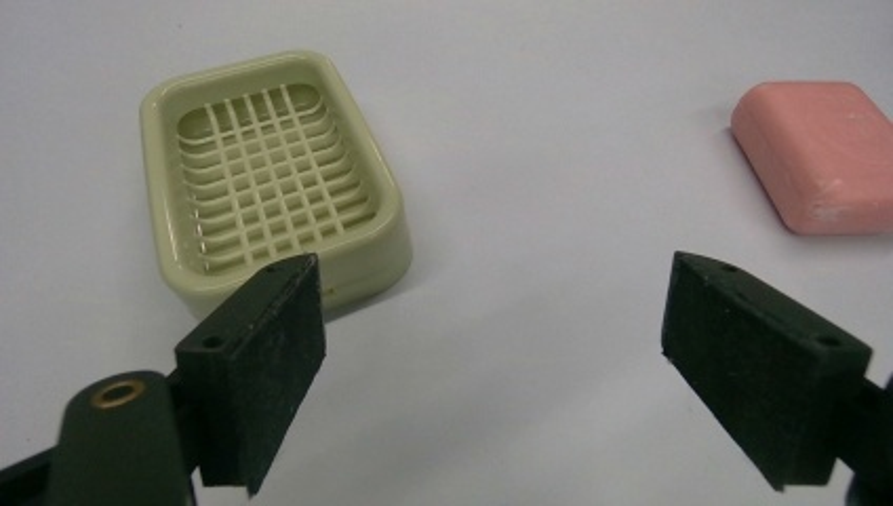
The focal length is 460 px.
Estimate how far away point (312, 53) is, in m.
0.21
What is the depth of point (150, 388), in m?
0.06
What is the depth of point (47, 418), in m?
0.15
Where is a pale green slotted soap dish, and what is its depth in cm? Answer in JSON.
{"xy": [274, 188], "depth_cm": 18.6}
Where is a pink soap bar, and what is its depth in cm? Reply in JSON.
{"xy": [809, 127], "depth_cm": 19.7}
